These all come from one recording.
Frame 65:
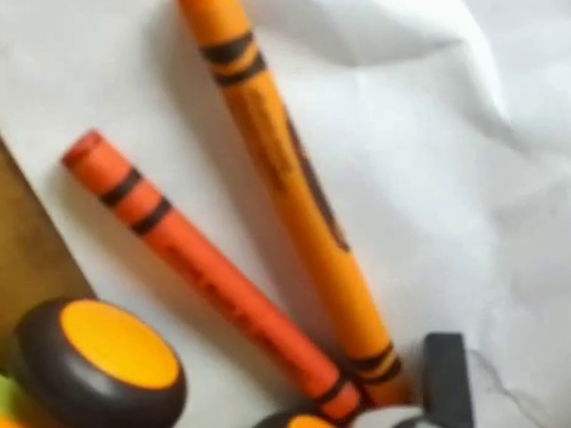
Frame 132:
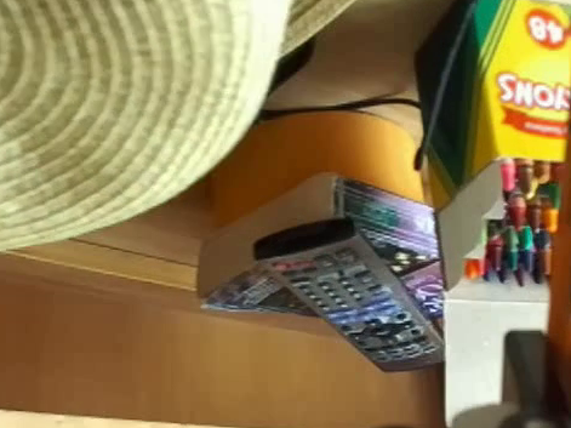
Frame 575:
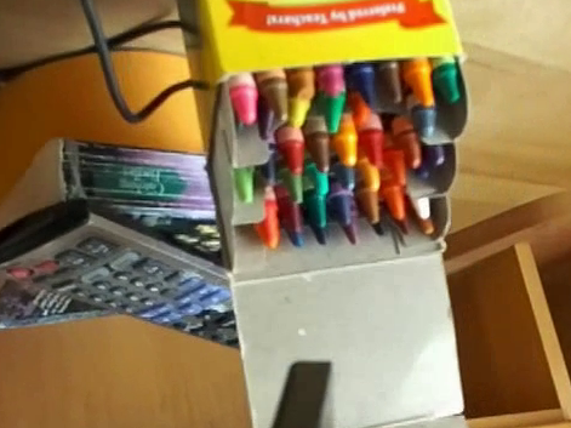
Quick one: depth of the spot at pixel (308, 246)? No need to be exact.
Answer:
Approx. 29 centimetres
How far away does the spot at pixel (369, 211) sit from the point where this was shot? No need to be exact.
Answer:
Approx. 28 centimetres
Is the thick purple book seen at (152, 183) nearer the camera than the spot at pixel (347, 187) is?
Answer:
No
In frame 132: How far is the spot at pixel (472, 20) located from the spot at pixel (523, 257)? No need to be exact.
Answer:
Approx. 10 centimetres
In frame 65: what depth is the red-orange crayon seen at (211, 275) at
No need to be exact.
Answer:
Approx. 15 centimetres
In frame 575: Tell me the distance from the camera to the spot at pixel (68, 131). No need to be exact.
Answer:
Approx. 35 centimetres
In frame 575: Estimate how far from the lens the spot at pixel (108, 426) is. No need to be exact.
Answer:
Approx. 57 centimetres
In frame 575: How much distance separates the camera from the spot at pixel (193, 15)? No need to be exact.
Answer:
Approx. 27 centimetres
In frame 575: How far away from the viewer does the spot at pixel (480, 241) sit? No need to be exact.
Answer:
Approx. 63 centimetres
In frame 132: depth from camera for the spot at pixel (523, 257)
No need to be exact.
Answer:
Approx. 38 centimetres
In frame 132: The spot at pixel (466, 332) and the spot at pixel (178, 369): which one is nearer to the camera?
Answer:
The spot at pixel (466, 332)
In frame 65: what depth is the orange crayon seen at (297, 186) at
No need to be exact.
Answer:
Approx. 14 centimetres
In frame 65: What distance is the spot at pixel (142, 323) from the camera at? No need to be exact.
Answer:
Approx. 15 centimetres
